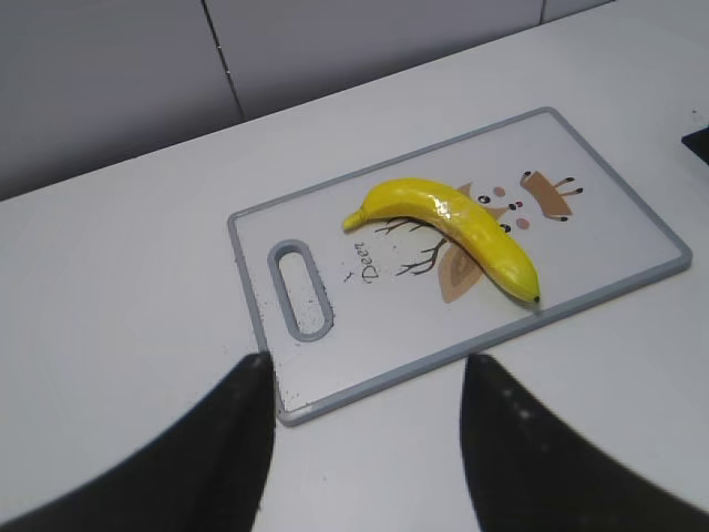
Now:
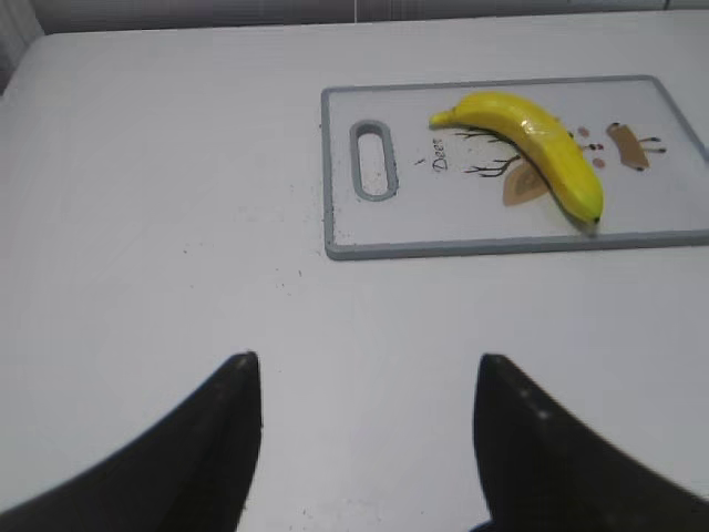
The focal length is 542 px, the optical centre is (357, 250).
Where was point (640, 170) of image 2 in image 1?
[564, 219]
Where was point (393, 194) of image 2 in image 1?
[331, 325]
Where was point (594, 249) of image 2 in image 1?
[544, 325]
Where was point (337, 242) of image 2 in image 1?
[288, 408]
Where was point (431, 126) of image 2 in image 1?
[347, 230]
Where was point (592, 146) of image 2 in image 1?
[511, 206]
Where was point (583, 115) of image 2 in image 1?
[493, 173]
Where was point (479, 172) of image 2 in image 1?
[410, 270]
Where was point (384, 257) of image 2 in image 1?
[342, 404]
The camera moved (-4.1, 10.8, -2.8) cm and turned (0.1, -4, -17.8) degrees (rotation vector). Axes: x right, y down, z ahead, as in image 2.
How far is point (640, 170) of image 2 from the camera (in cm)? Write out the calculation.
Same point in image 1: (564, 219)
Lens distortion: small
Corrected for the turn = (564, 219) rotated by (-0.1, 4, 17.8) degrees = (607, 292)
Disparity in y = 292 - 170 = 122 px
Pixels from centre = 292 - 250 = 42 px
Depth = (focal length × move down - pixels from centre × move ahead) / disparity = (542 × 10.8 - 42 × (-2.8)) / 122 = (5853.6 - (-117.6)) / 122 = 5971.2 / 122 = 48.9 cm
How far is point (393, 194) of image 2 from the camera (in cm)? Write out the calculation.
Same point in image 1: (331, 325)
Lens distortion: small
Corrected for the turn = (331, 325) rotated by (-0.1, 4, 17.8) degrees = (346, 320)
Disparity in y = 320 - 194 = 126 px
Pixels from centre = 320 - 250 = 70 px
Depth = (focal length × move down - pixels from centre × move ahead) / disparity = (542 × 10.8 - 70 × (-2.8)) / 126 = (5853.6 - (-196)) / 126 = 6049.6 / 126 = 48.0 cm
